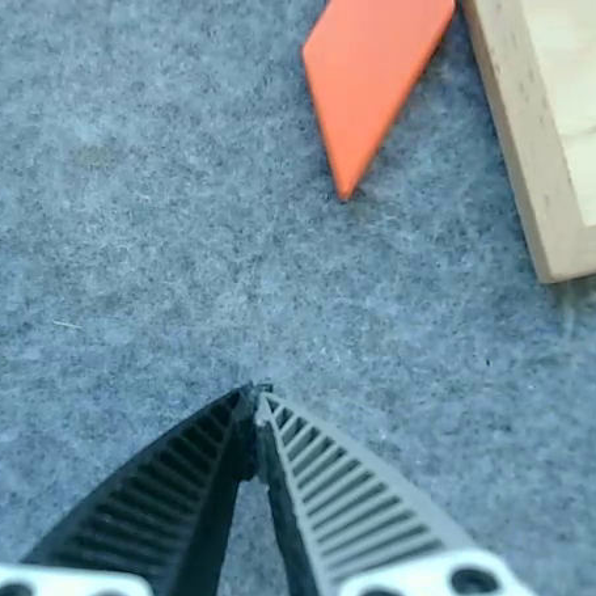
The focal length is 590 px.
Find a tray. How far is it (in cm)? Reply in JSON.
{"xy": [533, 159], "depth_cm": 12.3}
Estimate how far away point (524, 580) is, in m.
0.123
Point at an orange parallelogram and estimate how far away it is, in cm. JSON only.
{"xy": [371, 66], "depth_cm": 12.6}
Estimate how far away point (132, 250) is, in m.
0.139
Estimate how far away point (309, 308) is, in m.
0.133
